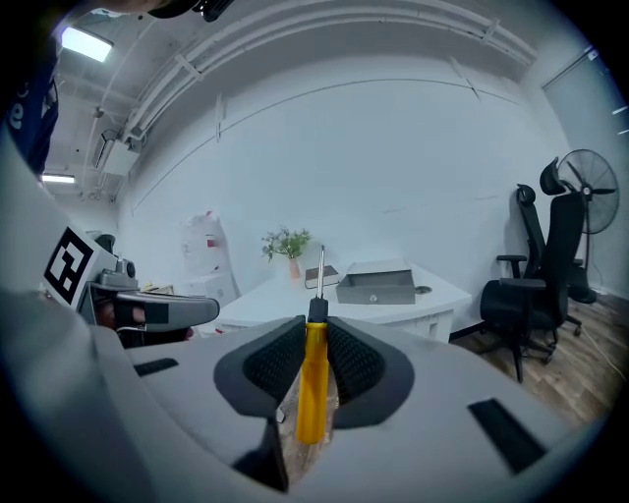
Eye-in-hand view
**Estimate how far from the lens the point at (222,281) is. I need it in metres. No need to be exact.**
Approximately 1.06 metres.

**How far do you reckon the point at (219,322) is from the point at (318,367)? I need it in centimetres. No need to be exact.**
Approximately 57 centimetres.

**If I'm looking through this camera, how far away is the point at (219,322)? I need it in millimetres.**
Approximately 482 millimetres.

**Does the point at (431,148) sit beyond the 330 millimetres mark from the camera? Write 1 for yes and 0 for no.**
1

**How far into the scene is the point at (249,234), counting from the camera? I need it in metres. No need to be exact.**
Approximately 1.10 metres.

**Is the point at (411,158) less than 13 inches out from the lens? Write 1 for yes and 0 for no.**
0

